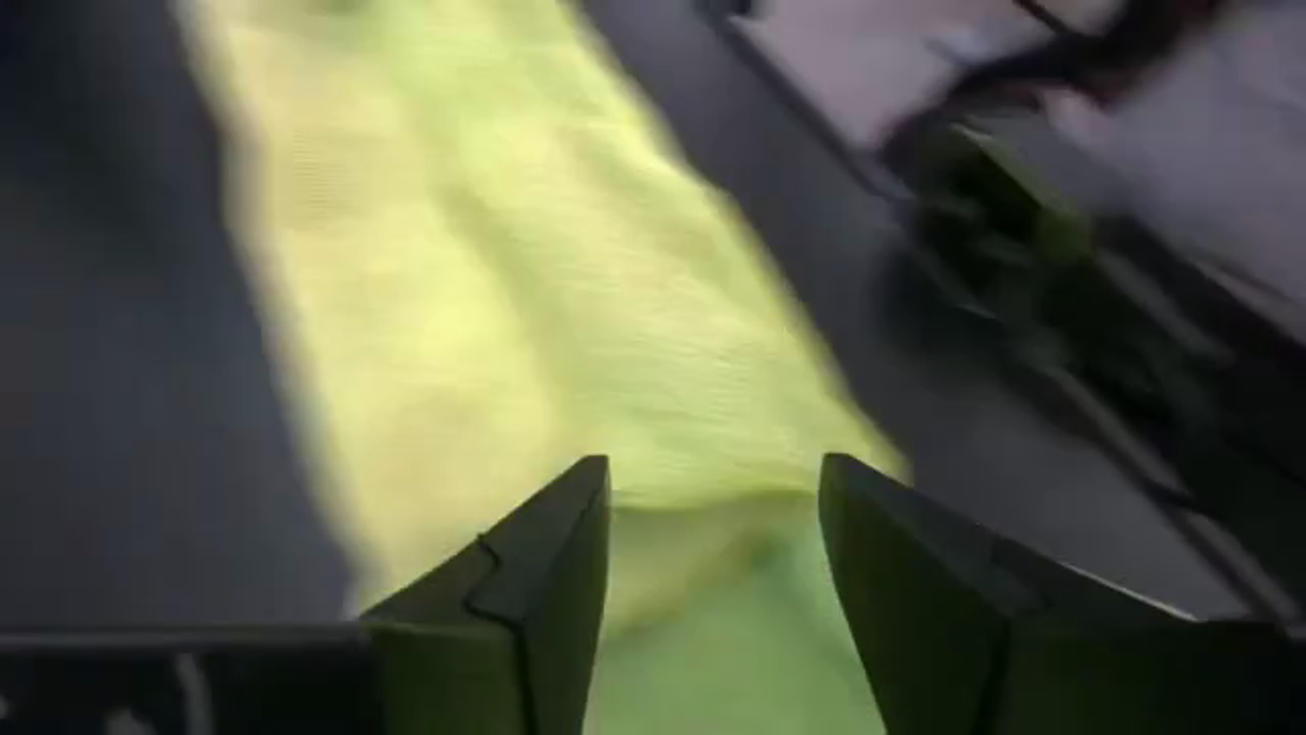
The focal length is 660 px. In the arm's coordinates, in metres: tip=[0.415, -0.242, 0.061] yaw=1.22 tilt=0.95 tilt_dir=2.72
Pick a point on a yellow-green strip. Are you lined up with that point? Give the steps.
Yellow-green strip: pixel (533, 307)
Spot straight below the gripper: (698, 544)
Gap right in the image ~ -0.040 m
Gap up in the image ~ 0.062 m
Image right, in the arm's axes = (cos(yaw), sin(yaw)) = (cos(1.22), sin(1.22)) = (0.344, 0.939)
Image up, in the arm's axes = (-sin(yaw), cos(yaw)) = (-0.939, 0.344)
Move = gap right * image right + gap up * image up = -0.040 * (0.344, 0.939) + 0.062 * (-0.939, 0.344) = (-0.072, -0.016) m
New position = tip + move = (0.415, -0.242) + (-0.072, -0.016) = (0.343, -0.258) m
Length of the move = sqrt((-0.072)**2 + (-0.016)**2) = 0.074 m
Lined up (within 0.02 m)? 0.074 >= 0.02, so no
